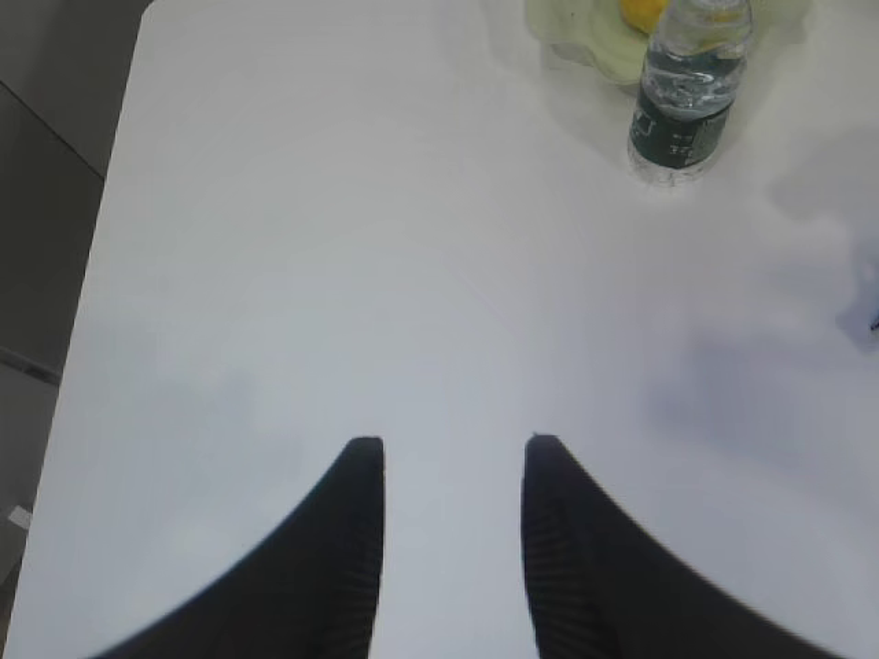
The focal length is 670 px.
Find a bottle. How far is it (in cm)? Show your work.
Pixel: (694, 62)
Edges: (642, 79), (733, 99)
Size in the image = √((733 − 642)² + (99 − 79)²) = 93 px
Physical size ≈ 5.5 cm
Distance = focal length × physical size / size in the image = 670 × 5.5 / 93 = 39.6 cm
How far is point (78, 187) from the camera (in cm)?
119.5
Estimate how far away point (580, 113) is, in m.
0.528
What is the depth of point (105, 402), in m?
0.484
